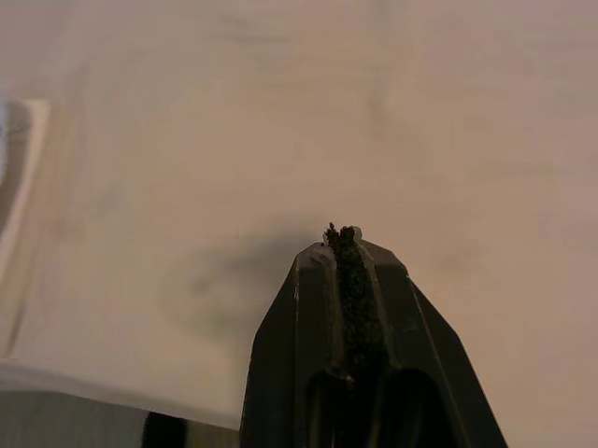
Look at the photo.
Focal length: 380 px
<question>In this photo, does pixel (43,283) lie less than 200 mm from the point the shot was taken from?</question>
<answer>Nope</answer>
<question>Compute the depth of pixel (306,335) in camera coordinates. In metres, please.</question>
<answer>Approximately 0.063 m.</answer>
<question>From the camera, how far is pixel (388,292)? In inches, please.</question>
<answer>Looks like 2.8 in.</answer>
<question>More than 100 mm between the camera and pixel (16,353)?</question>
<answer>Yep</answer>
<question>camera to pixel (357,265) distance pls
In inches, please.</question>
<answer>It's about 3.1 in away.</answer>
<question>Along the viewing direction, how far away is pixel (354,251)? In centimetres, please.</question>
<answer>Close to 8.4 cm.</answer>
